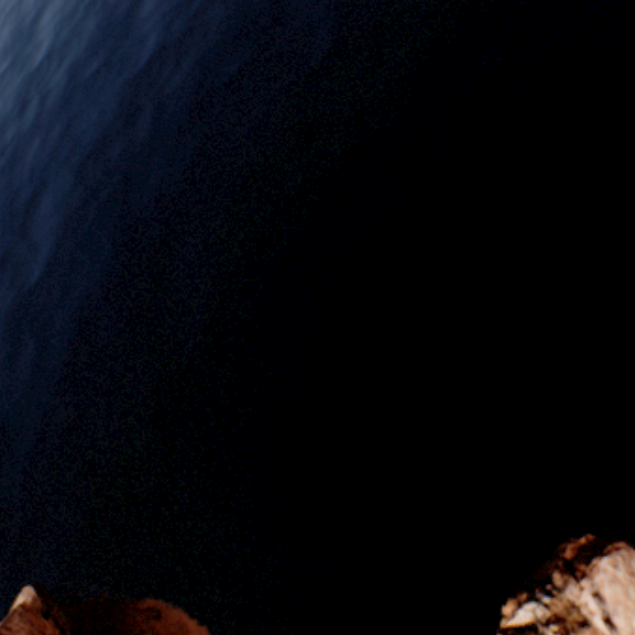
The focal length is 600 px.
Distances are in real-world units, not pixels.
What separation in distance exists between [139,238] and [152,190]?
382cm

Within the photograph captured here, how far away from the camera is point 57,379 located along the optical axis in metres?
42.9

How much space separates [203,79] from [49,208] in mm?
17722

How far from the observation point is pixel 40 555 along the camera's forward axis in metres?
38.5

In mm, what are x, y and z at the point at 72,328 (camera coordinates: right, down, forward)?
(-16995, 361, 43686)

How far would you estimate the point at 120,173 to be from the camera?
46413 mm

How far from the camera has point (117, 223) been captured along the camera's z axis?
44.5m

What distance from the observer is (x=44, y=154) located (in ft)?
180

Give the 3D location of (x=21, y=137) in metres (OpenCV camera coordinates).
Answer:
(-28.65, -17.98, 58.80)

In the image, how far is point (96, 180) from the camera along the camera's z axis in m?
48.1

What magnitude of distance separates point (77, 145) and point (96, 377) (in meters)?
22.8

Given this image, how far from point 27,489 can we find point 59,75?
39.5m

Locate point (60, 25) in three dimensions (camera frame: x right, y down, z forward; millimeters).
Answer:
(-27122, -31407, 62271)

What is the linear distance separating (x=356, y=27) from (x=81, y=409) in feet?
98.2

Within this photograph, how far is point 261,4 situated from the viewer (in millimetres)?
42487

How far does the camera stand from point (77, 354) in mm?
42387

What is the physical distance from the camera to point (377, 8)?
35160mm

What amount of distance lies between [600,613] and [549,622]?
160 centimetres
